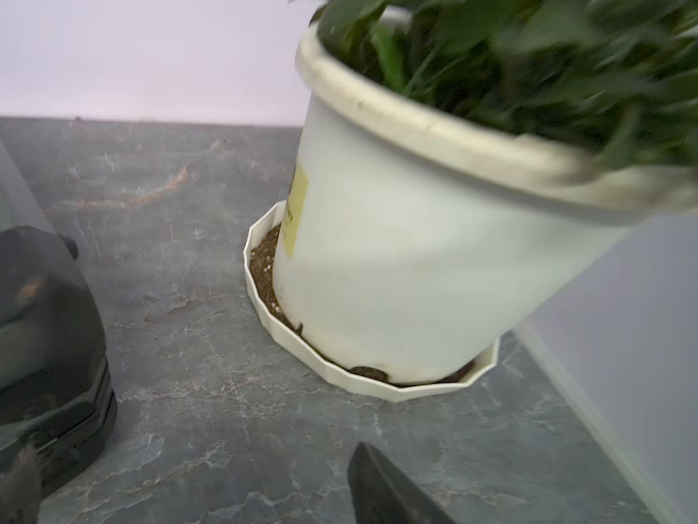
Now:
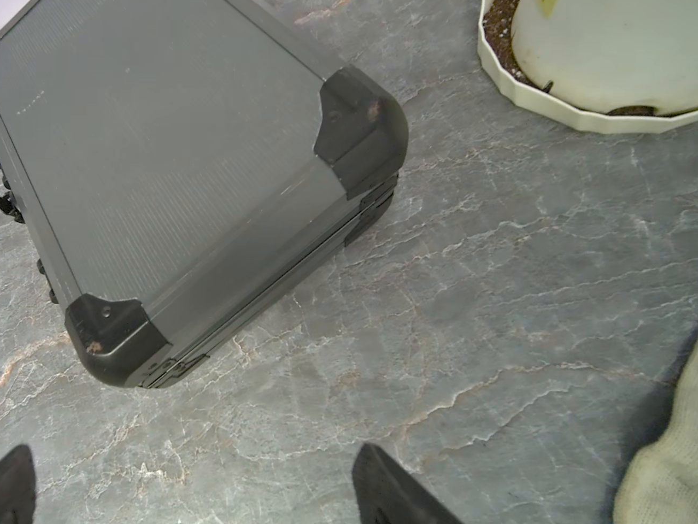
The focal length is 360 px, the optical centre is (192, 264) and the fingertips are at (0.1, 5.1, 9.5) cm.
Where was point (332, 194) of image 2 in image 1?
out of view
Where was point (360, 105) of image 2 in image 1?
[17, 277]
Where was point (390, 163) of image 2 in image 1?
[49, 378]
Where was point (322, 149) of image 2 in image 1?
out of view
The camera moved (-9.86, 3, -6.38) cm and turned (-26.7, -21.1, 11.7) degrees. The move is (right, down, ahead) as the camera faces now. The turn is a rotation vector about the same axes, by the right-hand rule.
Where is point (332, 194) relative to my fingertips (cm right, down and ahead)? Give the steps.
Same point in image 1: out of view, so can't triangulate
Depth by eye ≈ 17.9 cm
Right of the camera ≈ 7.0 cm
Down from the camera ≈ -3.2 cm
Offset = (right, down, depth) - fingertips = (7.0, -3.2, 17.9) - (0.1, 5.1, 9.5) = (6.9, -8.3, 8.4) cm
Between the fingers? no
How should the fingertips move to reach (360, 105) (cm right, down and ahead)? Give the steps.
Same point in image 1: (17, 277)
Lens distortion: small
Corrected for the turn = (17, 277) rotated by (26.7, 21.1, -11.7) degrees = (145, 129)
Parallax in x = 145 - 360 = -215 px
Pixels from centre = 145 - 192 = -47 px
Depth = (focal length · move right - pixels from centre · move ahead) / parallax = (360 · (-9.86) - (-47) · (-6.38)) / (-215) = (-3549.6 - 299.86) / (-215) = -3849.46 / (-215) = 17.9 cm
Right of the camera ≈ 8.4 cm
Down from the camera ≈ -7.3 cm
Offset = (right, down, depth) - fingertips = (8.4, -7.3, 17.9) - (0.1, 5.1, 9.5) = (8.3, -12.4, 8.4) cm
Between the fingers? no
